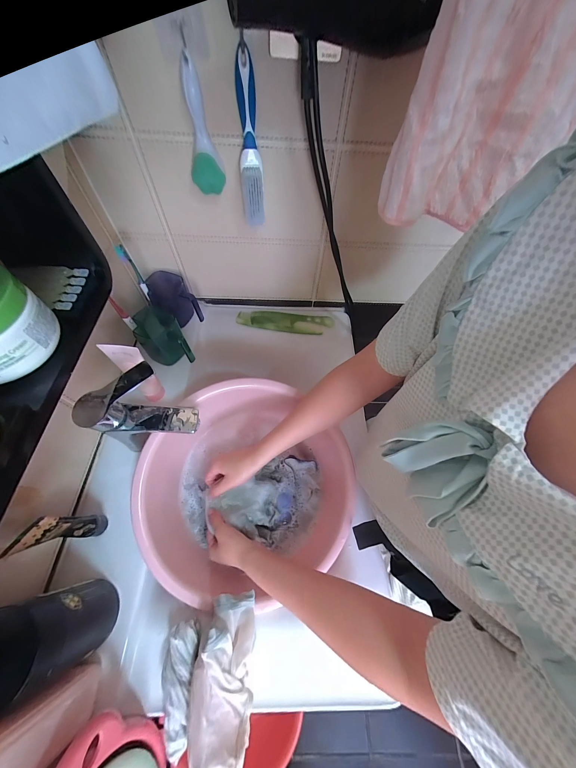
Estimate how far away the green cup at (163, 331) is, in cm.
52.3
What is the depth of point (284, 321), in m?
0.639
